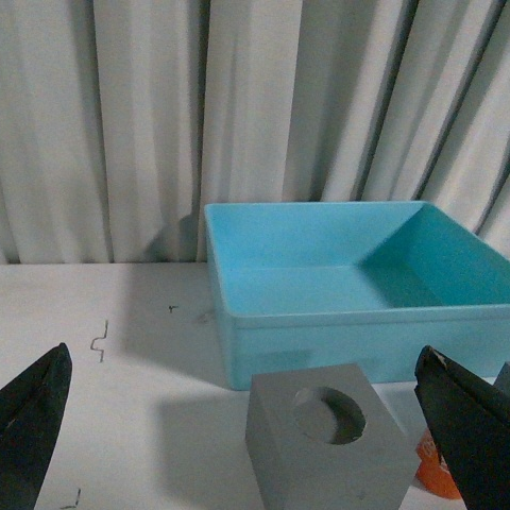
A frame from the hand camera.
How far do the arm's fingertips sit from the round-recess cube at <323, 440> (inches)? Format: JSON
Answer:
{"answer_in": 9.0}
